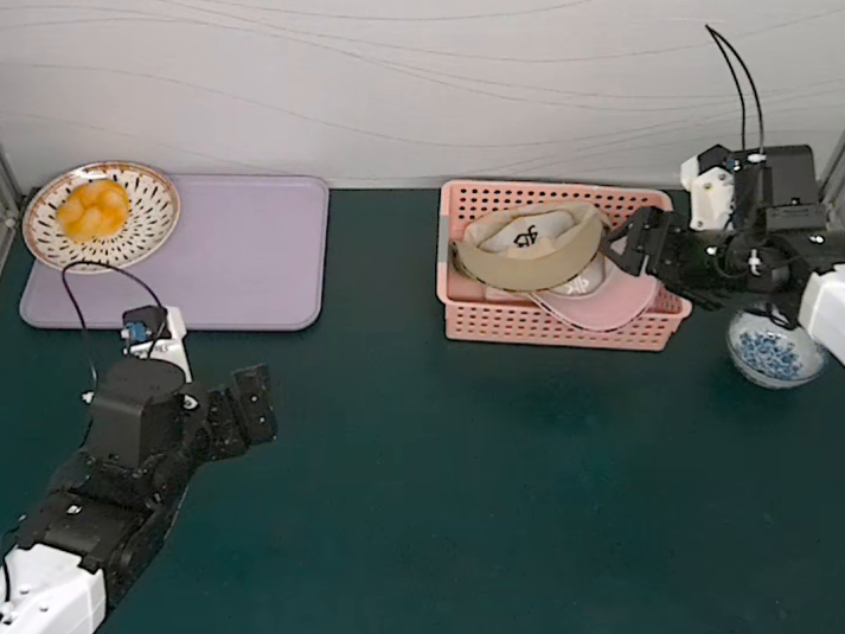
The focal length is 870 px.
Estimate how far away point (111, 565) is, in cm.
57.4
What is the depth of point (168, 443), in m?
0.641
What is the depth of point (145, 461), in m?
0.630
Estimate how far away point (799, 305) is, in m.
0.646
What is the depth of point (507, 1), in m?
1.030
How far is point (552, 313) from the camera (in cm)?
95.5
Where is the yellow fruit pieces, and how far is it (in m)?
(98, 209), 1.160 m
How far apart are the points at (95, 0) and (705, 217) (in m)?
0.727
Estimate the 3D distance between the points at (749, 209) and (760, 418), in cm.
41.4
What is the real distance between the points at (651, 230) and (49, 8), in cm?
73.5
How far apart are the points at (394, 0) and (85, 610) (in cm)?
74.8
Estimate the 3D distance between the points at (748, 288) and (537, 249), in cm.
37.9
